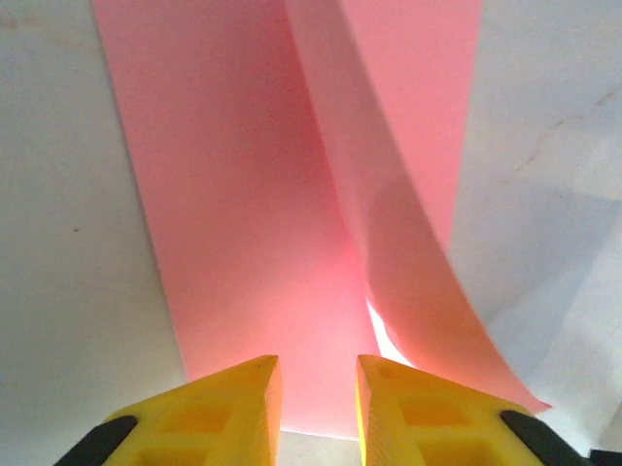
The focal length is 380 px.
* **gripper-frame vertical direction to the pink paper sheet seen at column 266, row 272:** up
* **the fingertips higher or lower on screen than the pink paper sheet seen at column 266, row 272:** lower
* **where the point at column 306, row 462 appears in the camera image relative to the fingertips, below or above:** below
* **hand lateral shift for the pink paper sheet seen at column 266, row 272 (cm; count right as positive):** -1.3
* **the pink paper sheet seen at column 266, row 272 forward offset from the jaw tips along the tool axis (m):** 0.015
